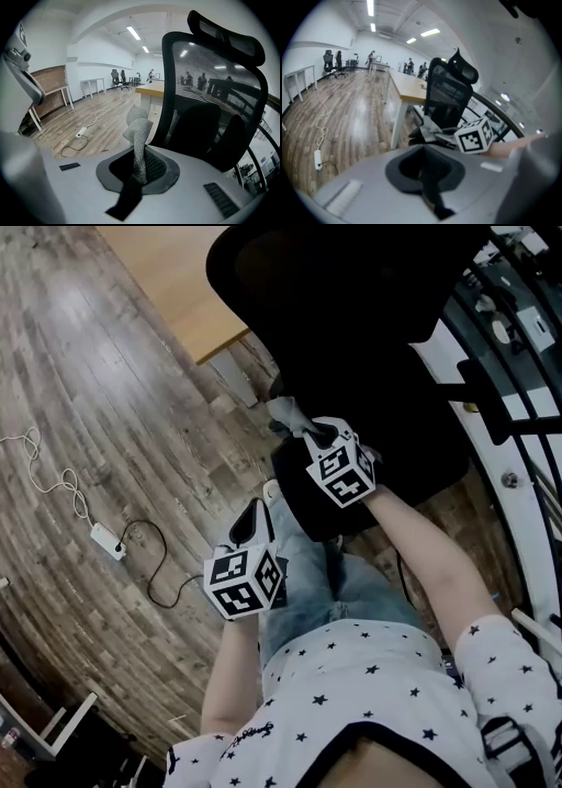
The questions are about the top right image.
- nearer the camera? the cloth at column 428, row 127 or the chair at column 450, row 94
- the cloth
- Which one is farther, camera-wise: the spot at pixel column 476, row 130 or the spot at pixel column 437, row 139?
- the spot at pixel column 437, row 139
- What's the distance from my viewpoint to the spot at pixel column 425, row 51? Report lengths in centimetres.
- 394.5 cm
- Less than 22 cm between the lens and the spot at pixel column 425, row 97?
- no
- Could you estimate how far the spot at pixel column 460, row 76 is from the camera? Report lengths in centimetres.
- 39.7 cm
- Straight-line distance, the chair at column 450, row 94 to the spot at pixel column 425, row 97? Report lengths in centimetres.
- 18.1 cm
- Which is at a greater distance from the camera, the spot at pixel column 385, row 77 or the spot at pixel column 377, row 128?
- the spot at pixel column 385, row 77
